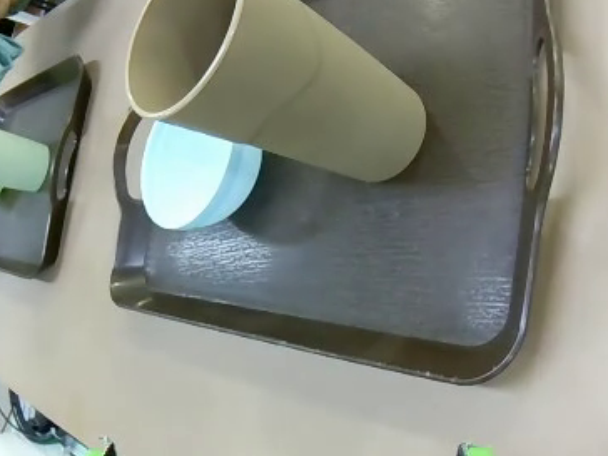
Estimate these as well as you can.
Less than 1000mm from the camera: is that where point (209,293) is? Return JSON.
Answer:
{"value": true}
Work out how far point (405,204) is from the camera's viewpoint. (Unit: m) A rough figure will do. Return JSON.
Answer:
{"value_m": 0.36}
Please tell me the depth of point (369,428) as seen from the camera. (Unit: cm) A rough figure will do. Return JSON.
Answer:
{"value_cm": 35}
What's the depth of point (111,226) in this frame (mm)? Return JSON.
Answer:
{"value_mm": 610}
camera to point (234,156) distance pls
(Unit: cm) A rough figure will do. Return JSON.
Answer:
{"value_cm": 40}
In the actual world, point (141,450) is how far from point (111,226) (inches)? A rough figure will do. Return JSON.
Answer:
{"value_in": 9}
